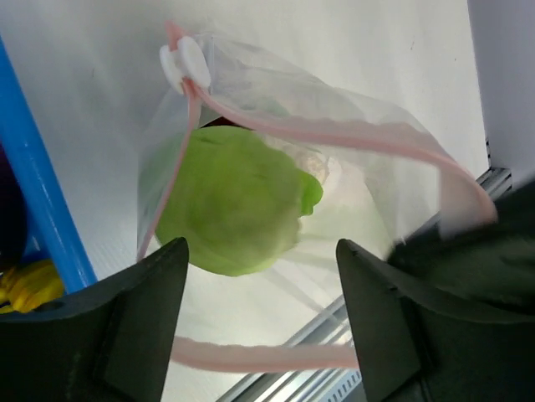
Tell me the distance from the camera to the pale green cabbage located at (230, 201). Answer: 174 mm
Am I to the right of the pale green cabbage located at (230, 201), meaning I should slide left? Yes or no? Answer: yes
